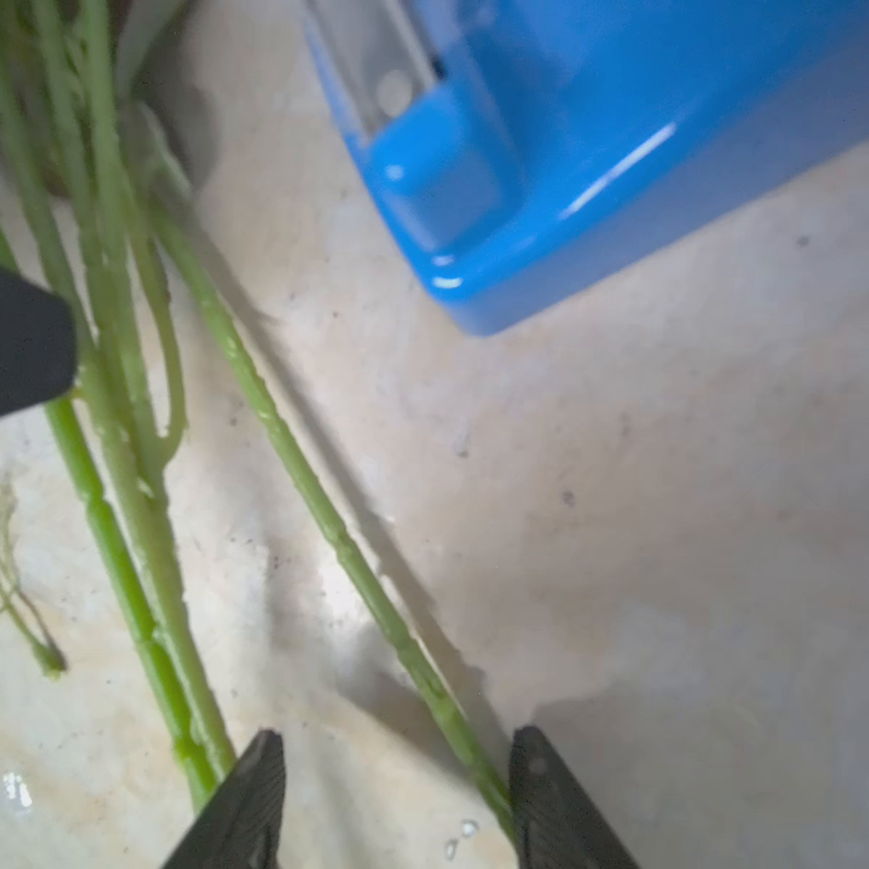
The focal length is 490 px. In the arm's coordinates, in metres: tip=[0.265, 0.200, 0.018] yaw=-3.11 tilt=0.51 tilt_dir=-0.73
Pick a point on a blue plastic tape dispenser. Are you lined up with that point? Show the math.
Blue plastic tape dispenser: pixel (555, 131)
Going straight down, the gripper lands at: (416, 702)
Gap right in the image ≈ 0.027 m
Gap up in the image ≈ 0.087 m
Image right, in the arm's axes = (cos(yaw), sin(yaw)) = (cos(-3.11), sin(-3.11)) = (-1.000, -0.032)
Image up, in the arm's axes = (-sin(yaw), cos(yaw)) = (0.032, -1.000)
Move = gap right × image right + gap up × image up = 0.027 × (-1.000, -0.032) + 0.087 × (0.032, -1.000) = (-0.024, -0.088) m
Target = tip + move = (0.265, 0.200) + (-0.024, -0.088) = (0.241, 0.112) m
Length of the move = √((-0.024)² + (-0.088)²) = 0.091 m
Lined up (within 0.02 m)? 0.091 ≥ 0.02, so no
